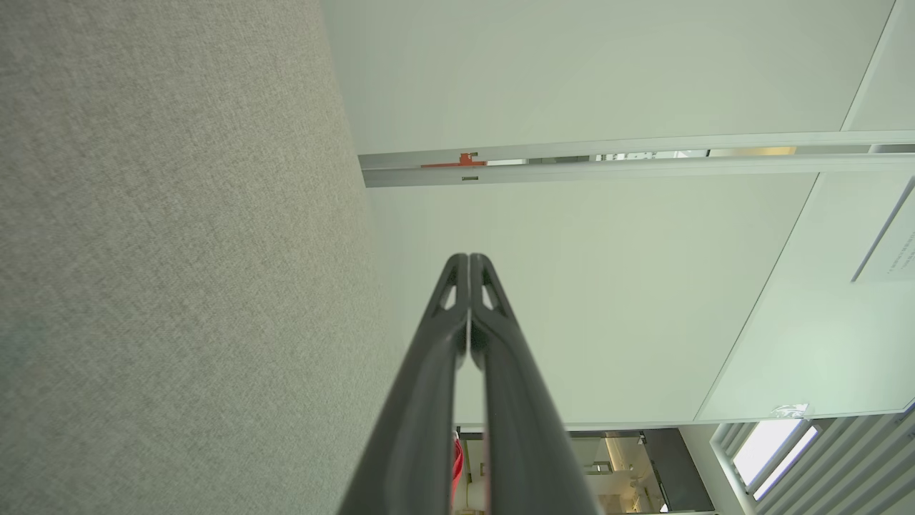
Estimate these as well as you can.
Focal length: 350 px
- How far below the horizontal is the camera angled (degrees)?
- approx. 7°
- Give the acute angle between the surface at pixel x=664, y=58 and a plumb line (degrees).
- approx. 3°
